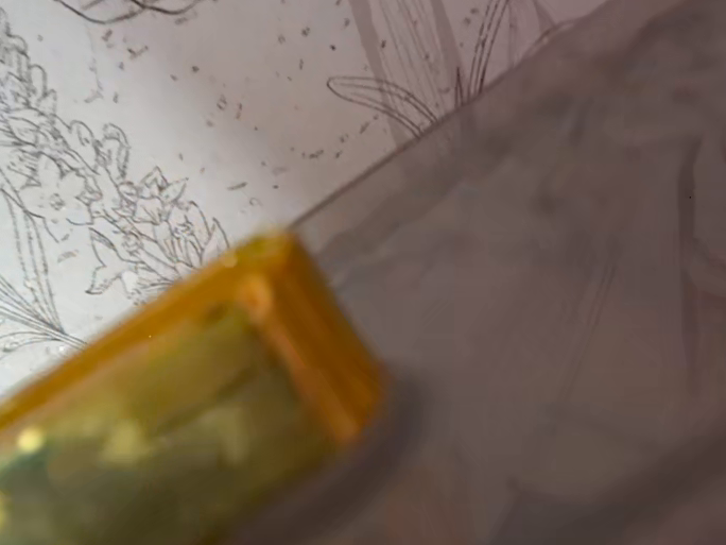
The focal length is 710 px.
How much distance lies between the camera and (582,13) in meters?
0.24

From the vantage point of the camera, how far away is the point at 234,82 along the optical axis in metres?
0.22

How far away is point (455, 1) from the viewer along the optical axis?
0.23 metres

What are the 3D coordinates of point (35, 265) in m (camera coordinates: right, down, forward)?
(-0.104, -0.001, 0.225)

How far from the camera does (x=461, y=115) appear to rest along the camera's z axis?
240 millimetres

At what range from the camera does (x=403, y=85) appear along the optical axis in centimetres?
23.5

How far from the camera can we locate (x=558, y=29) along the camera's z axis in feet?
0.79

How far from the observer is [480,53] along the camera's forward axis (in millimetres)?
238

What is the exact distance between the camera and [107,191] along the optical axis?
0.736 feet

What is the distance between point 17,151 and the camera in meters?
0.21
